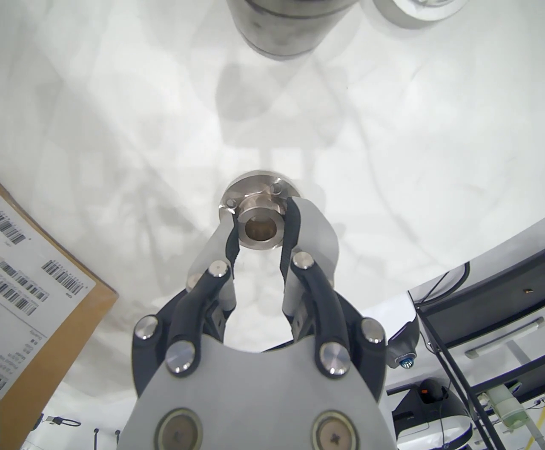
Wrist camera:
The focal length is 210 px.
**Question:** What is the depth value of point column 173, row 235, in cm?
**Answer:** Estimated at 15.7 cm.

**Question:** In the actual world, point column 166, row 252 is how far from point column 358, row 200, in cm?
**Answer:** Around 15.2 cm.

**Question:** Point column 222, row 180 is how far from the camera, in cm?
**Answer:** I'd estimate 13.4 cm.

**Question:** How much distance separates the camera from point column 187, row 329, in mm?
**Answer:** I'd estimate 63 mm.

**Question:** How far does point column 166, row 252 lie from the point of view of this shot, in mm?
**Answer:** About 165 mm from the camera.

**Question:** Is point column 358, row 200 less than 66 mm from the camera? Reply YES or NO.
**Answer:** NO

